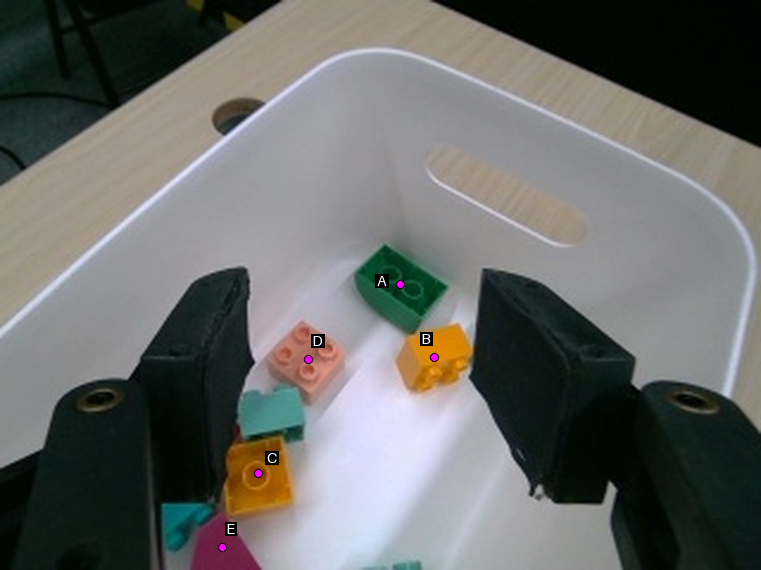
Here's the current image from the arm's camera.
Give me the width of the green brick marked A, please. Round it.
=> 0.05 m wide.
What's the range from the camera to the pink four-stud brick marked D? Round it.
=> The depth is 0.28 m.
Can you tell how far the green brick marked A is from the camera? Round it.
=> The depth is 0.31 m.
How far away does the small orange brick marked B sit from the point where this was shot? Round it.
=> I'd estimate 0.27 m.
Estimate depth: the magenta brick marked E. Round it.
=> Its depth is about 0.22 m.
